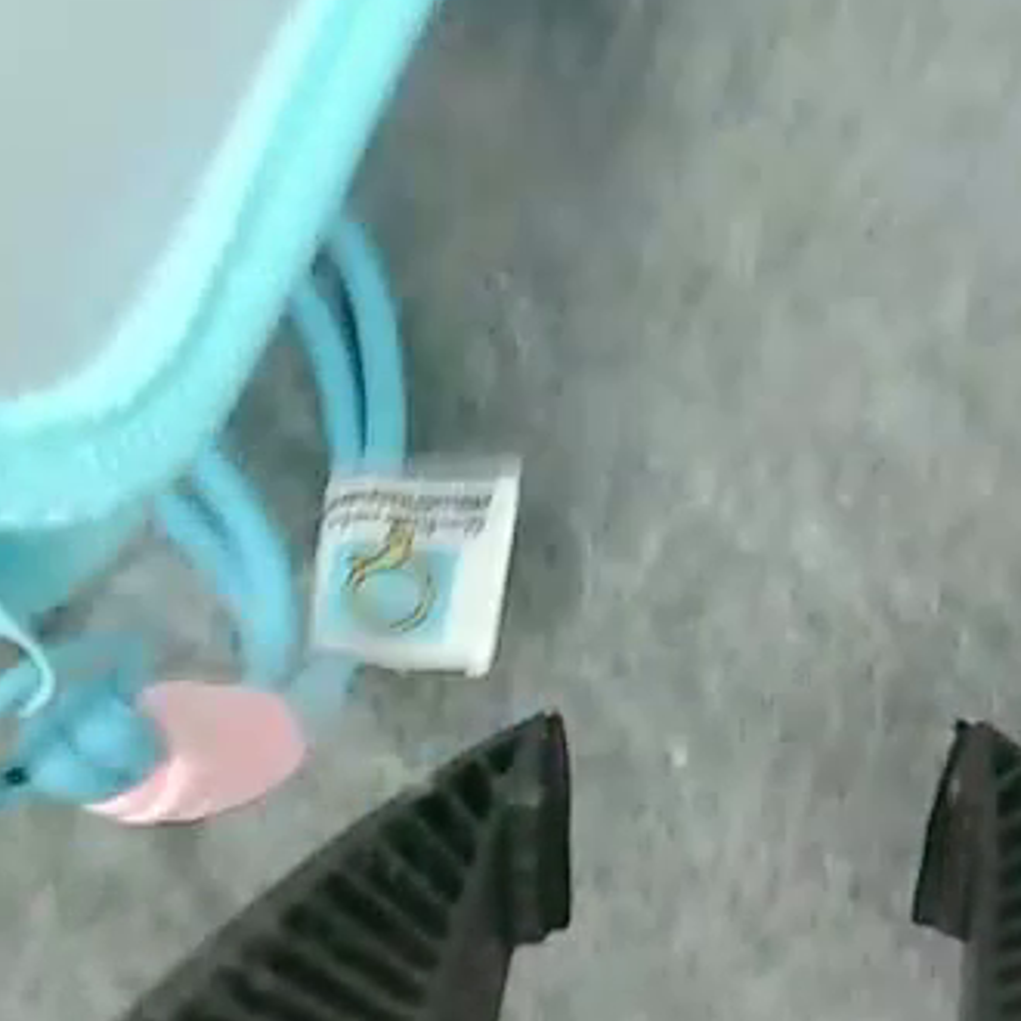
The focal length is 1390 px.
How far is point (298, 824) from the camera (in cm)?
21.2
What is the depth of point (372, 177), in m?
0.217
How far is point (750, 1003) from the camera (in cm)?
22.4
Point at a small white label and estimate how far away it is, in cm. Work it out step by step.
Pixel: (416, 561)
Edges: (405, 671), (422, 464)
Size in pixels = √((422 − 405)² + (671 − 464)²) = 208 px
Real size ≈ 3.2 cm
Depth = focal length × real size / size in pixels = 1390 × 3.2 / 208 = 21.4 cm
